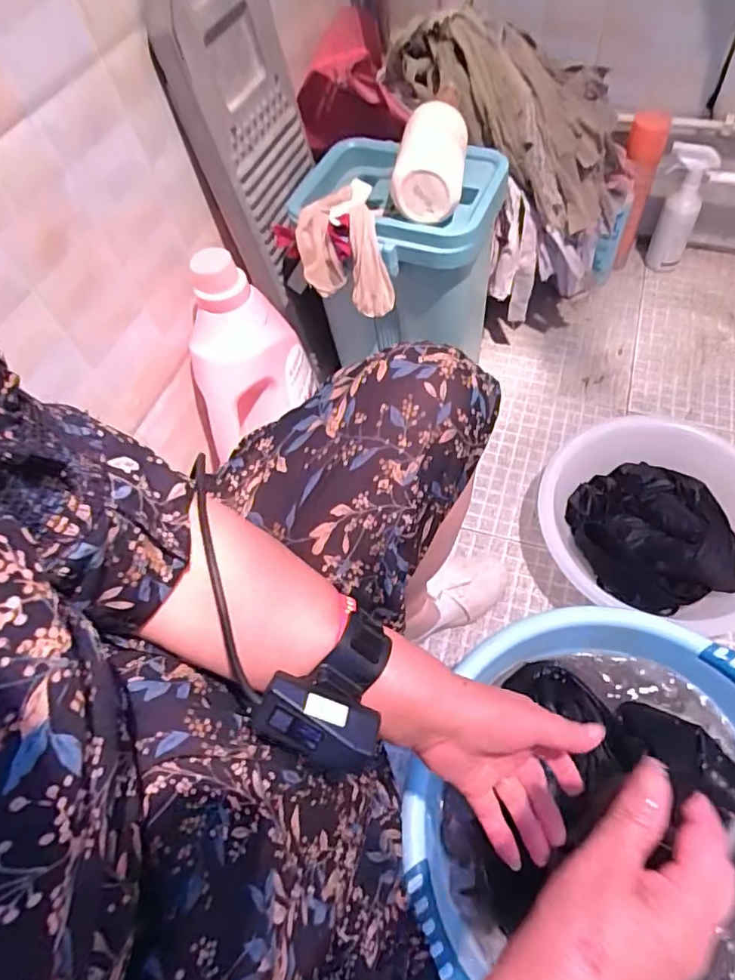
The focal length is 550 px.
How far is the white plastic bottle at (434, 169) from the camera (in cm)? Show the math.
Endpoints: (437, 99), (421, 223)
Physical size ≈ 14.1 cm
Size in the image = √((437 - 421)² + (223 - 99)²) = 125 px
Depth = focal length × physical size / size in the image = 550 × 14.1 / 125 = 62.0 cm
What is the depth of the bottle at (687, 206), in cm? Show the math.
Endpoints: (698, 144), (668, 270)
Physical size ≈ 24.5 cm
Size in the image = √((698 - 668)² + (270 - 144)²) = 130 px
Depth = focal length × physical size / size in the image = 550 × 24.5 / 130 = 103.7 cm
